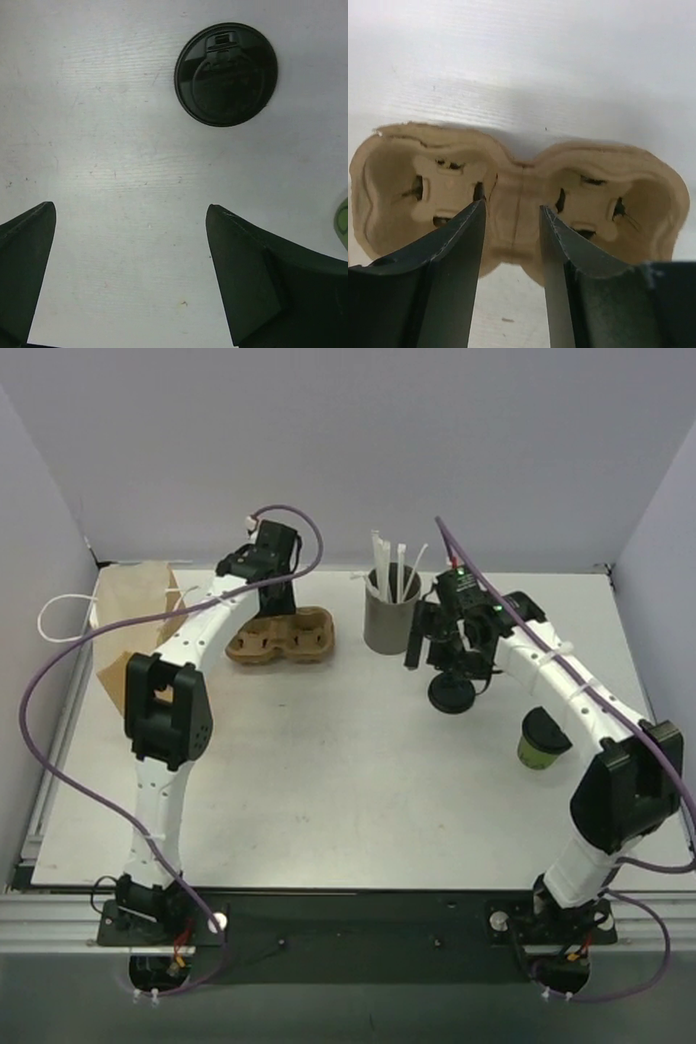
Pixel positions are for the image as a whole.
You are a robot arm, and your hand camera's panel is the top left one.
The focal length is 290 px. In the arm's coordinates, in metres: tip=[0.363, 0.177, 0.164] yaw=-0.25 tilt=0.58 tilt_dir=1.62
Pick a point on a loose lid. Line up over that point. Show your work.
Loose lid: pixel (226, 75)
Going straight down, the gripper lands at: (161, 145)
Offset right in the picture ≈ 0.057 m
Offset up in the picture ≈ 0.069 m
Picture right, in the arm's axes = (cos(yaw), sin(yaw)) = (cos(-0.25), sin(-0.25)) = (0.969, -0.247)
Picture up, in the arm's axes = (-sin(yaw), cos(yaw)) = (0.247, 0.969)
Move = offset right · picture right + offset up · picture up = 0.057 · (0.969, -0.247) + 0.069 · (0.247, 0.969) = (0.072, 0.053) m
New position = tip + move = (0.363, 0.177) + (0.072, 0.053) = (0.435, 0.230) m
Distance to move = √(0.072² + 0.053²) = 0.089 m
Already lined up (within 0.02 m)? 0.089 ≥ 0.02, so no
